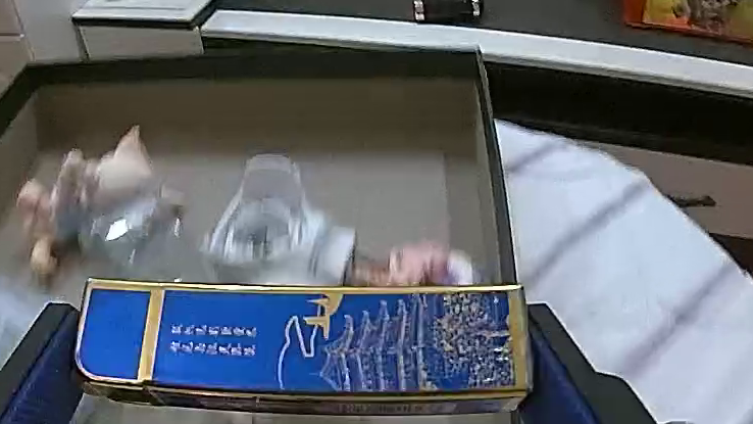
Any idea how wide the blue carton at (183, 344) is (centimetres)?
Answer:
My estimate is 2.1 centimetres.
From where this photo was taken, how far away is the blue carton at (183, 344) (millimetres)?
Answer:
102 millimetres, roughly.
